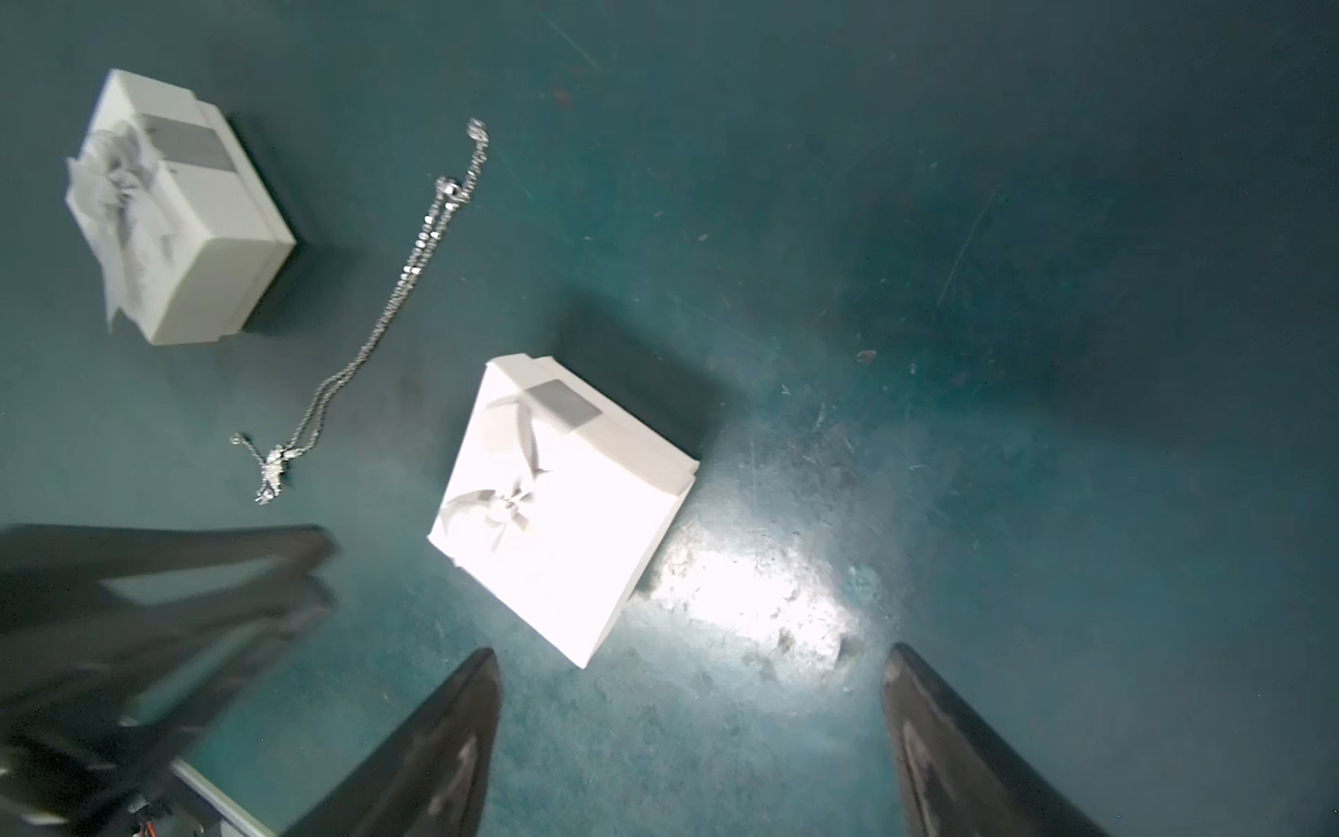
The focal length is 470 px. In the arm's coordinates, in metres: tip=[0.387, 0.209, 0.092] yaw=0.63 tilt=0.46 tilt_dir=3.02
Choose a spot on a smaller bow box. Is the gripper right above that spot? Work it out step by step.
Smaller bow box: pixel (569, 486)
Where the gripper would land: (759, 527)
Gap right in the image ≈ -0.052 m
Gap up in the image ≈ 0.021 m
Image right, in the arm's axes = (cos(yaw), sin(yaw)) = (cos(0.63), sin(0.63)) = (0.808, 0.589)
Image up, in the arm's axes = (-sin(yaw), cos(yaw)) = (-0.589, 0.808)
Move = gap right × image right + gap up × image up = -0.052 × (0.808, 0.589) + 0.021 × (-0.589, 0.808) = (-0.054, -0.014) m
New position = tip + move = (0.387, 0.209) + (-0.054, -0.014) = (0.333, 0.195) m
Distance to move = √((-0.054)² + (-0.014)²) = 0.056 m
Lined up (within 0.02 m)? 0.056 ≥ 0.02, so no
